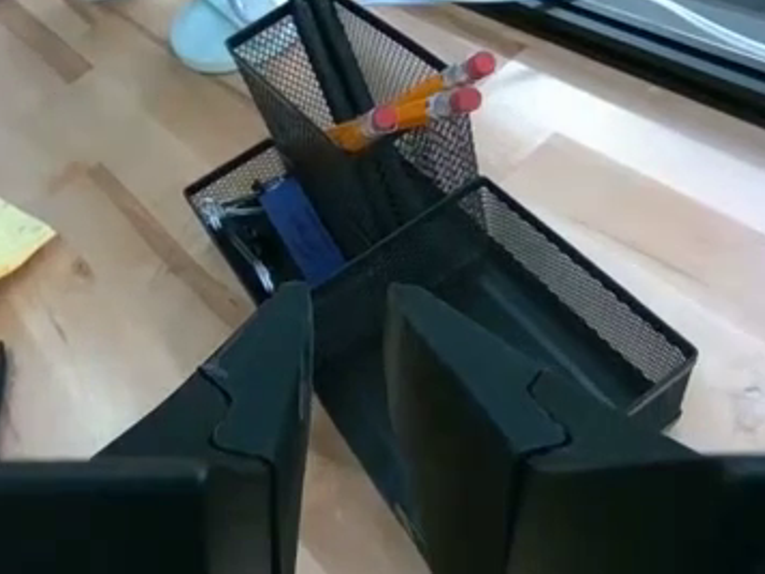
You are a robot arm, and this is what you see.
**If I wanted my jaws lined up with the black organizer at (428, 226), how far would I slide sideways in millimetres? No need to be exact. Return JSON. Positive means left.**
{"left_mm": -42}

**How far should I advance the hand so its fingertips are level with the black organizer at (428, 226) in millimetres? No need to be exact. Return JSON.**
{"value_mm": 159}

